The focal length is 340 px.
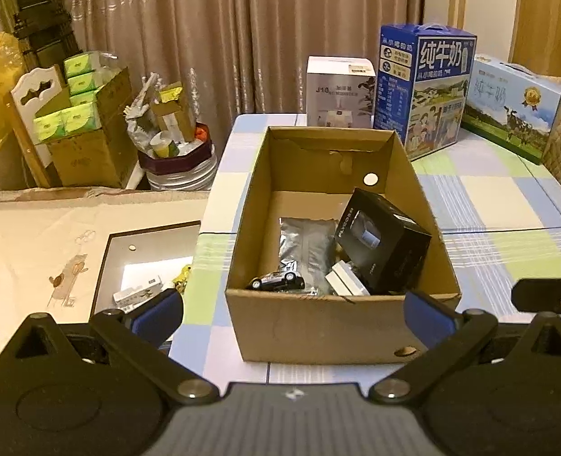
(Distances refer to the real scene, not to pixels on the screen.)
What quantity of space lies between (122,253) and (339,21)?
140.4 cm

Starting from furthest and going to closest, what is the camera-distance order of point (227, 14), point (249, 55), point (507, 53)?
1. point (249, 55)
2. point (227, 14)
3. point (507, 53)

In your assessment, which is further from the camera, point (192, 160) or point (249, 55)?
point (249, 55)

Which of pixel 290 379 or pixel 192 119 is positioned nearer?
pixel 290 379

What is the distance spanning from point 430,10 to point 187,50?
3.984ft

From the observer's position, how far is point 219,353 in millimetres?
375

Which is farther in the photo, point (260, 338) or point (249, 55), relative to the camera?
point (249, 55)

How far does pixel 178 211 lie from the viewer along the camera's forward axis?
3.302 ft

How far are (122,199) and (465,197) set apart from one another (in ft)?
3.374

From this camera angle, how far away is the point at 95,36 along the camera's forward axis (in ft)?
4.743

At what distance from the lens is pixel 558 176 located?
2.754 feet

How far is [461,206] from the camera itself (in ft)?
1.850

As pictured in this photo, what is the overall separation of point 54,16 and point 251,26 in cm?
114.2

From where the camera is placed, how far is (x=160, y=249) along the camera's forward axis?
0.824 meters

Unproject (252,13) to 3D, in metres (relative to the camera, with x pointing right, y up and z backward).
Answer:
(-0.145, 1.002, -1.348)

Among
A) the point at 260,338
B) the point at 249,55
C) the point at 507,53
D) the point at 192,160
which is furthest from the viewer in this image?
the point at 249,55

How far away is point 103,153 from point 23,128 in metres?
0.397

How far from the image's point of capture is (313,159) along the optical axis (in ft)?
1.834

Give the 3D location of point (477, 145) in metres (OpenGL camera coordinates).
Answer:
(0.500, 0.205, -0.732)

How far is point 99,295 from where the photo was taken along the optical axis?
2.133 feet

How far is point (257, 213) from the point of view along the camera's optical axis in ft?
1.496

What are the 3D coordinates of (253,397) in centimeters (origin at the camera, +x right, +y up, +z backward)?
(-0.5, -3.3, -5.9)

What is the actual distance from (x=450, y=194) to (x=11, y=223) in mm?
1444
